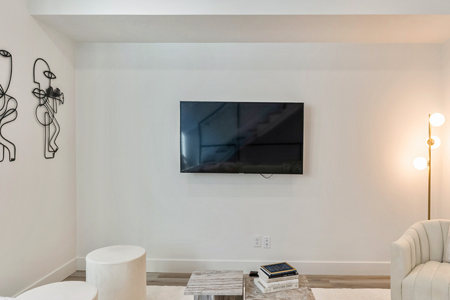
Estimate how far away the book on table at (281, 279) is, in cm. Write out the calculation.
Opposite edges: (258, 278), (298, 282)
Actual span ≈ 24.0 cm
Span in the image = √((298 − 258)² + (282 − 278)²) = 40 px
Focal length ≈ 340 px
Distance from the camera = focal length × actual span / span in the image = 340 × 24.0 / 40 = 204.0 cm
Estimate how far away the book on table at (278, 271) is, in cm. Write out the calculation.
Opposite edges: (258, 271), (296, 270)
Actual span ≈ 23.1 cm
Span in the image = √((296 − 258)² + (271 − 270)²) = 38 px
Distance from the camera = focal length × actual span / span in the image = 340 × 23.1 / 38 = 206.7 cm
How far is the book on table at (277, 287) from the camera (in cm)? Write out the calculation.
Opposite edges: (255, 284), (299, 287)
Actual span ≈ 26.0 cm
Span in the image = √((299 − 255)² + (287 − 284)²) = 44 px
Distance from the camera = focal length × actual span / span in the image = 340 × 26.0 / 44 = 200.9 cm
